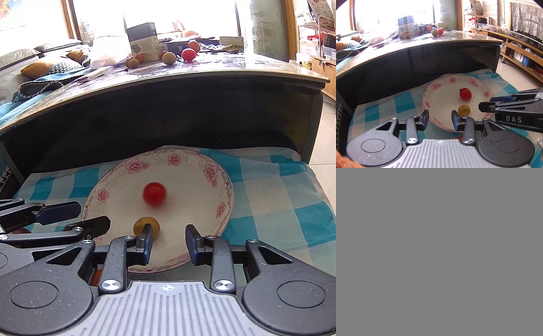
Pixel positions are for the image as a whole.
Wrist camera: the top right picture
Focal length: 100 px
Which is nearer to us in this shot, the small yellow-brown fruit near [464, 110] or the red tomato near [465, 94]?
the small yellow-brown fruit

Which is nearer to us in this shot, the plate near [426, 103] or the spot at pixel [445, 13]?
the plate near [426, 103]

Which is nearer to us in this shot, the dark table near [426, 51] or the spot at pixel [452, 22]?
the dark table near [426, 51]

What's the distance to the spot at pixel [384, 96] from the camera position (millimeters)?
about 261 millimeters

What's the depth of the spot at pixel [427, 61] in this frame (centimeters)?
about 24.5 centimeters

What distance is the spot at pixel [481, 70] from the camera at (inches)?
about 13.4 inches

